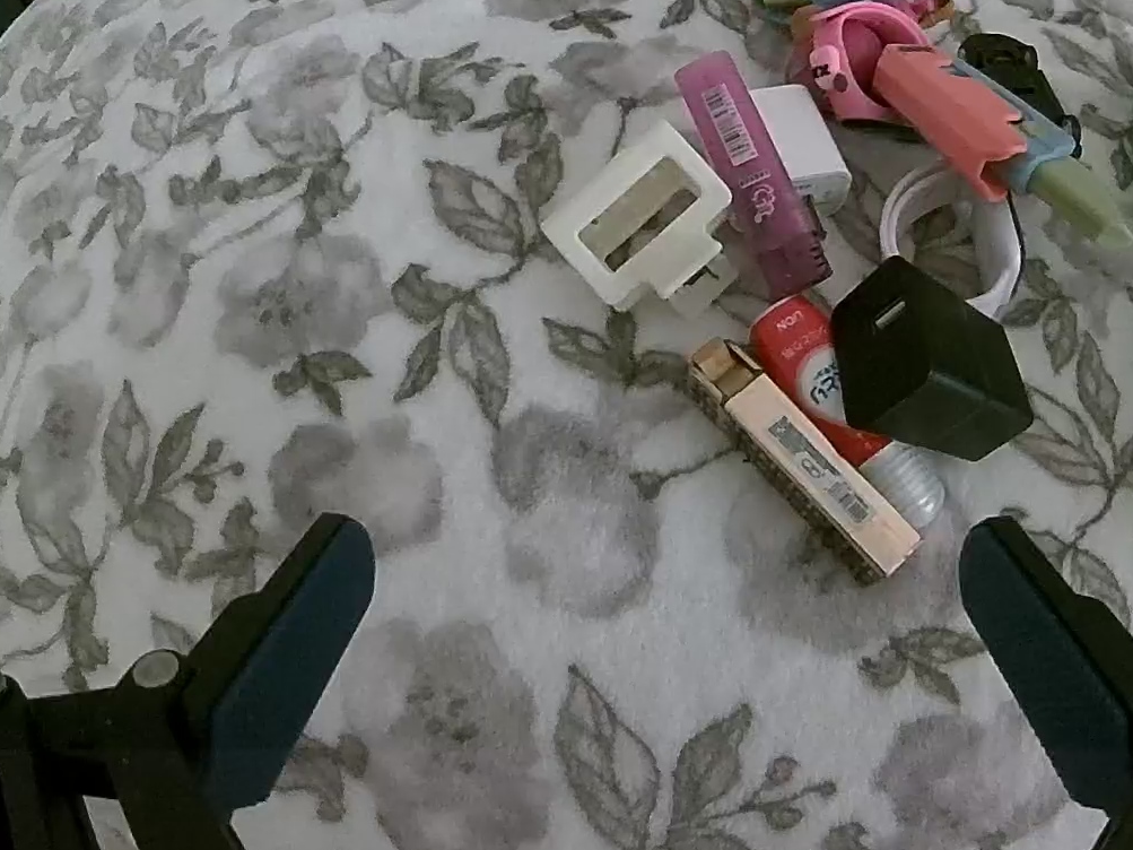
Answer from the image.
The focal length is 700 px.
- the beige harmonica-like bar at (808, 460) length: 83 millimeters
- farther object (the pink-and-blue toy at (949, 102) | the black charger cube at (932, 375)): the pink-and-blue toy
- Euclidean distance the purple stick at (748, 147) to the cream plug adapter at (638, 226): 42 millimeters
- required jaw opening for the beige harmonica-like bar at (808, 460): 19 millimeters
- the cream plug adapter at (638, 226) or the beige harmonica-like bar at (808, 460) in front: the beige harmonica-like bar
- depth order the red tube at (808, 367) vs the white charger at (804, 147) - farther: the white charger
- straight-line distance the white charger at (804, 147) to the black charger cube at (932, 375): 100 millimeters
